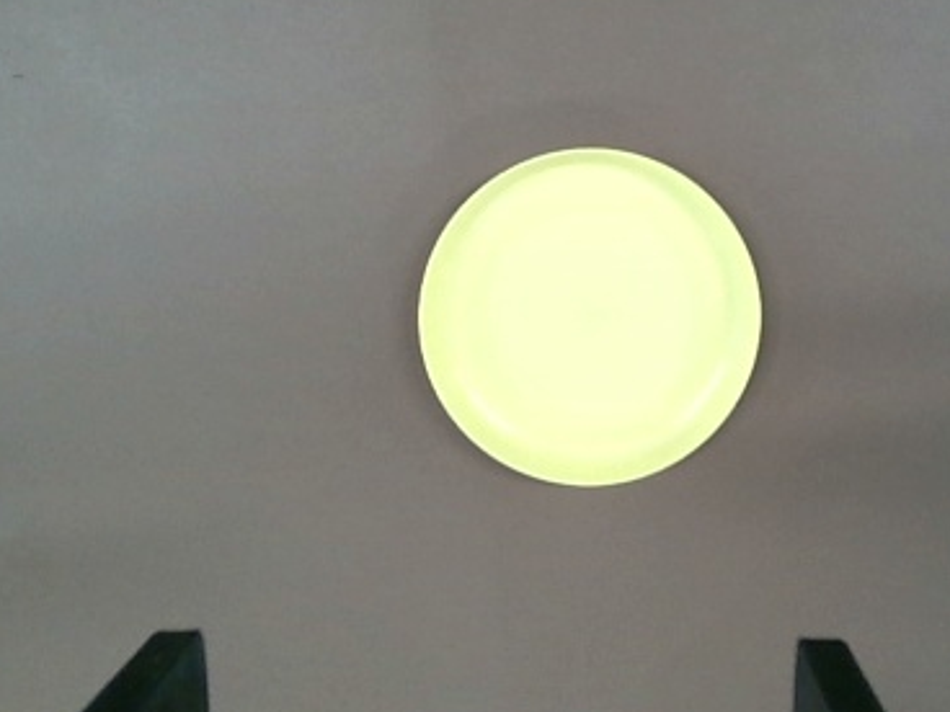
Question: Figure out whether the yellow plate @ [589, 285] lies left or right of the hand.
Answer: right

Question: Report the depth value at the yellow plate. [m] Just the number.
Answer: 0.546

